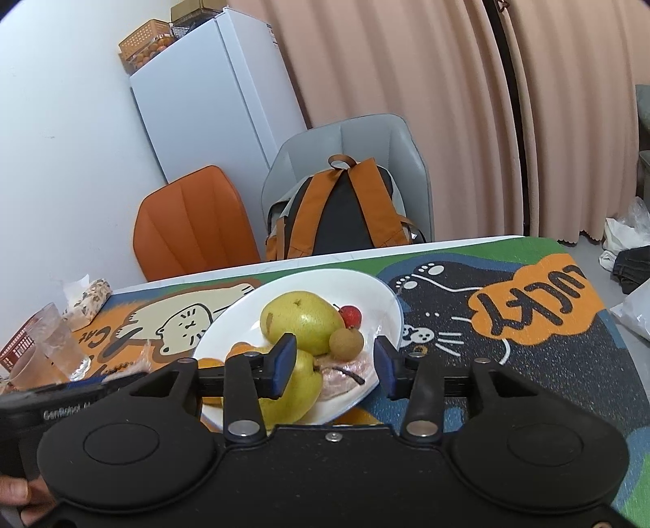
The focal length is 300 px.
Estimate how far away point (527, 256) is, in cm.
30.9
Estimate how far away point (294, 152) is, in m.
0.813
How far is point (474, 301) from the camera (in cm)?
28.3
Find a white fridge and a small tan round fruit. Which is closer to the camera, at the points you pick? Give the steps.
White fridge: pixel (215, 100), depth ≈ 90.6 cm
Small tan round fruit: pixel (346, 341), depth ≈ 22.3 cm
Compare the depths: 22.3 < 90.6
Closer: small tan round fruit
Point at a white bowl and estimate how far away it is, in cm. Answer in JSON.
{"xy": [339, 286], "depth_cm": 32.1}
